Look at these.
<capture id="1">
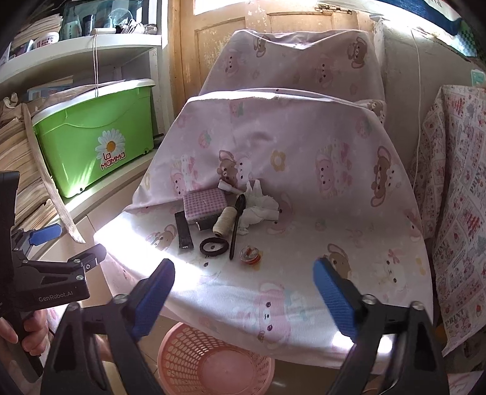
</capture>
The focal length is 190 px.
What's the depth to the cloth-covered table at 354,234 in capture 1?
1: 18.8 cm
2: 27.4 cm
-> 2
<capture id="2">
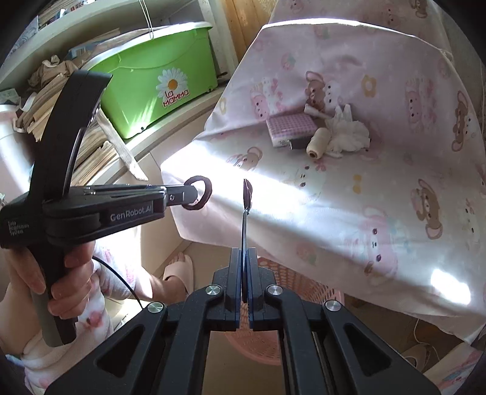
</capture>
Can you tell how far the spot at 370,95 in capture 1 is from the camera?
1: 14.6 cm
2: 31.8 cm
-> 2
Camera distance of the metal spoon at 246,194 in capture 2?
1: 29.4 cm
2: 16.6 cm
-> 2
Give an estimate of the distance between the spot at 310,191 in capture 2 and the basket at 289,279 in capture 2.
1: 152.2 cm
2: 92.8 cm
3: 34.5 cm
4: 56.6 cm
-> 3
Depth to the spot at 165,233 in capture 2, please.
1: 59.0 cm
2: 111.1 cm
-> 1
